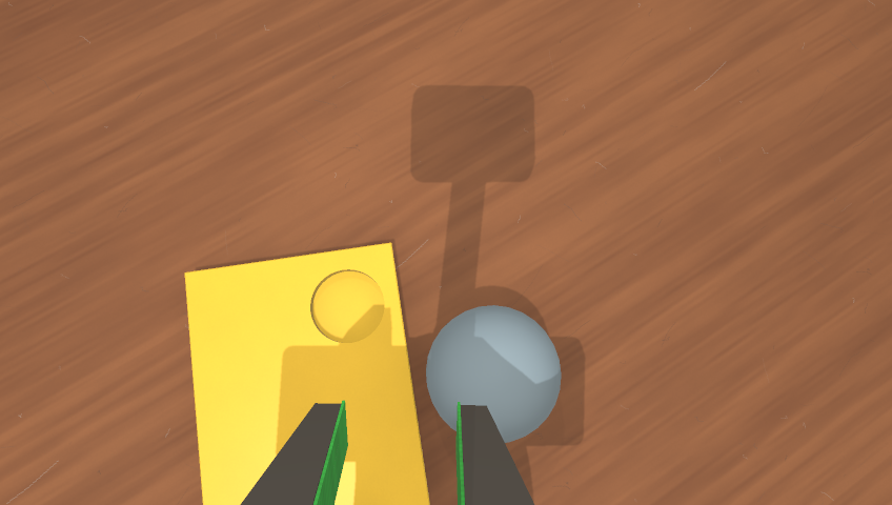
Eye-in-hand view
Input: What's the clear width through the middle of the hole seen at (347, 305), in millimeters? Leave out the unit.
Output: 34
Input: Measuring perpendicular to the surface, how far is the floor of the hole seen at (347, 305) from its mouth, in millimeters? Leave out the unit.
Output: 6
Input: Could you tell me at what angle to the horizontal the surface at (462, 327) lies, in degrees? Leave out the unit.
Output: 57
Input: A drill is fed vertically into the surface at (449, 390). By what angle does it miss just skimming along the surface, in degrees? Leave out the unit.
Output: 42
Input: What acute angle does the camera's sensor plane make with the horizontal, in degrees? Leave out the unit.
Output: 11
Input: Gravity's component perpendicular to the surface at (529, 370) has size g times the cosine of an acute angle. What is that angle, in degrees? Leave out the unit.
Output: 23
